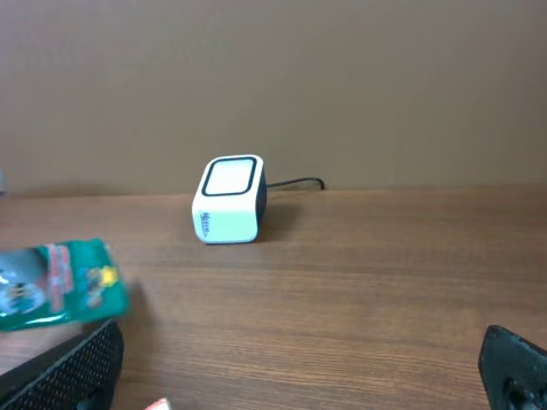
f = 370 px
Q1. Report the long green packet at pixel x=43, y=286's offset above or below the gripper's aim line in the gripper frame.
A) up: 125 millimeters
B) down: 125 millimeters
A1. B)

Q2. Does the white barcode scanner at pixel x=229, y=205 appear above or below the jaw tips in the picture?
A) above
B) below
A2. A)

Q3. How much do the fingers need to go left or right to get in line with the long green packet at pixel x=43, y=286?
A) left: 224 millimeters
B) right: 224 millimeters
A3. A)

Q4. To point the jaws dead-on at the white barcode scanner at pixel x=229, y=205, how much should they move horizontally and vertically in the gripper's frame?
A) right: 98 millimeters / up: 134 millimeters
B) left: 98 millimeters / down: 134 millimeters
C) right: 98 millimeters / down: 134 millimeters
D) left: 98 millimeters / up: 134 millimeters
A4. B)

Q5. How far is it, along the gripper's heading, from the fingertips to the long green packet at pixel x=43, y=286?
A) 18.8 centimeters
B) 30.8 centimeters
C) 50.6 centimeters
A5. A)

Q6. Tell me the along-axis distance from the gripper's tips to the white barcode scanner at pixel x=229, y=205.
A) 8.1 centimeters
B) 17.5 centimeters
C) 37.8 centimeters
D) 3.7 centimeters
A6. C)

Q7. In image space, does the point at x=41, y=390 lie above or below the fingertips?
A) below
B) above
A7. A)

